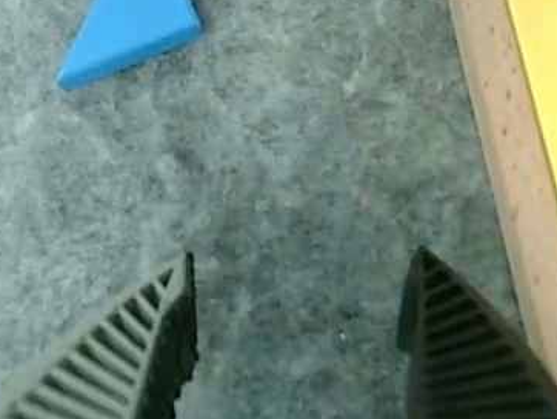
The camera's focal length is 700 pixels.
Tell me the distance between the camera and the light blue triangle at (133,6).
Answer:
15.0cm.
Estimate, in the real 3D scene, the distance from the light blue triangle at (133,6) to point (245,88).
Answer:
3.0cm.
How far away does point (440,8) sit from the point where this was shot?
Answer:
15.2cm.
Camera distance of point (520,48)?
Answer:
14.4cm.
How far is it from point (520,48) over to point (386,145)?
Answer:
3.3cm.
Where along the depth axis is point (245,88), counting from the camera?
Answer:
15.1cm.
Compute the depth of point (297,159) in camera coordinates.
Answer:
14.8cm.
